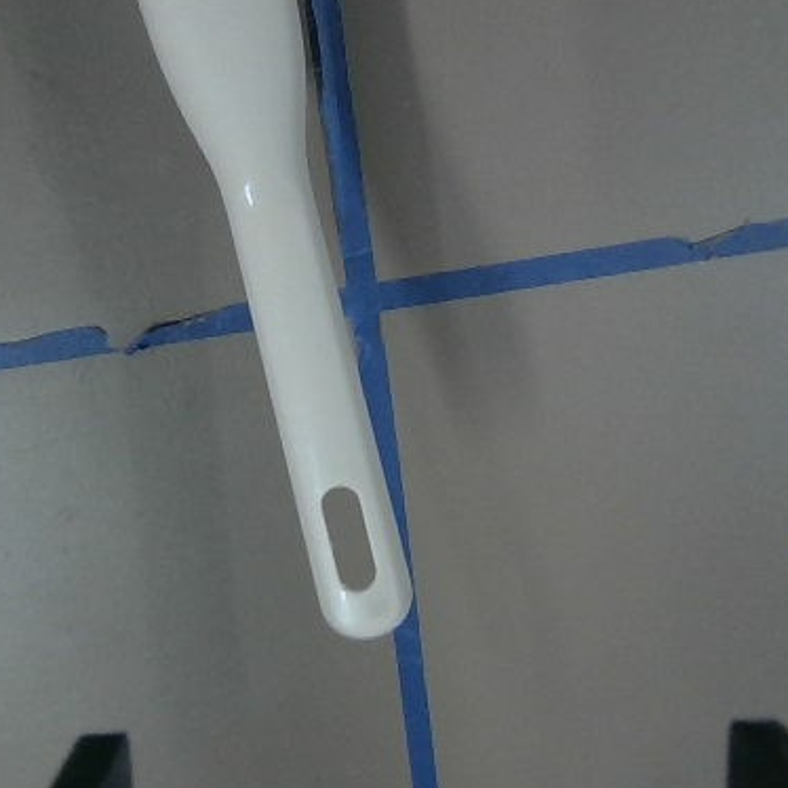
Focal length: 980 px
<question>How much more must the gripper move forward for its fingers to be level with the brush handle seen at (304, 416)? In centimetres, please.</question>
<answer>9 centimetres ahead.</answer>
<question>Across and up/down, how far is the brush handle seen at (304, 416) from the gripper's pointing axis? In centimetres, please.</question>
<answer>It's 2 centimetres left and 4 centimetres up in the gripper's frame.</answer>
